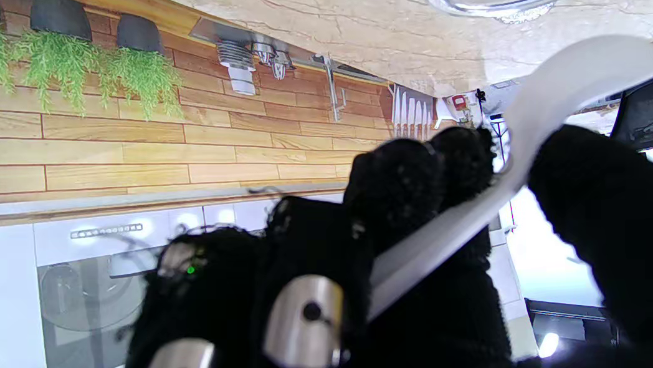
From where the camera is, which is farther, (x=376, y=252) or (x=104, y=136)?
(x=104, y=136)

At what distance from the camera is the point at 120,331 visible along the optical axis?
39.0 centimetres

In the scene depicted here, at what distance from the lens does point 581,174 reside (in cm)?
6.9

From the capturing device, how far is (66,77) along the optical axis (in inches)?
15.83

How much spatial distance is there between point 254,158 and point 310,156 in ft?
0.41

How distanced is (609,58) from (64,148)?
472mm

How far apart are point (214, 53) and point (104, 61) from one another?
0.507ft

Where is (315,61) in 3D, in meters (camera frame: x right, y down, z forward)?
(-0.021, -0.250, 0.695)

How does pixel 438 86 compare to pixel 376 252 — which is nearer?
pixel 376 252

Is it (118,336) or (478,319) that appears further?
(118,336)

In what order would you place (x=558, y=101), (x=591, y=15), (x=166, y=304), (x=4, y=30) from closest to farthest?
(x=166, y=304) < (x=558, y=101) < (x=4, y=30) < (x=591, y=15)

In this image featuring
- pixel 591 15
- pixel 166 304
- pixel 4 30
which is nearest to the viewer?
pixel 166 304

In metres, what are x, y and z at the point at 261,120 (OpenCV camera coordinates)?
(-0.108, -0.107, 0.582)

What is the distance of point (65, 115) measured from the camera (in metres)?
0.40

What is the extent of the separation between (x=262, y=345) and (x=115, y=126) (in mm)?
455

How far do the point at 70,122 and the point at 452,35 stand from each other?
484 millimetres

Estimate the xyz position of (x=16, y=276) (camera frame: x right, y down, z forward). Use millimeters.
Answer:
(-299, 89, 343)

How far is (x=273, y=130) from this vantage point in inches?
23.44

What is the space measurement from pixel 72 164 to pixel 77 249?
0.09 meters

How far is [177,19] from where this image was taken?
508 mm

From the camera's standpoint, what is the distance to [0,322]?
329 millimetres

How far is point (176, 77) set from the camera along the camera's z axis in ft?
1.61

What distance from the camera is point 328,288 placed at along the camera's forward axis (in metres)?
0.06
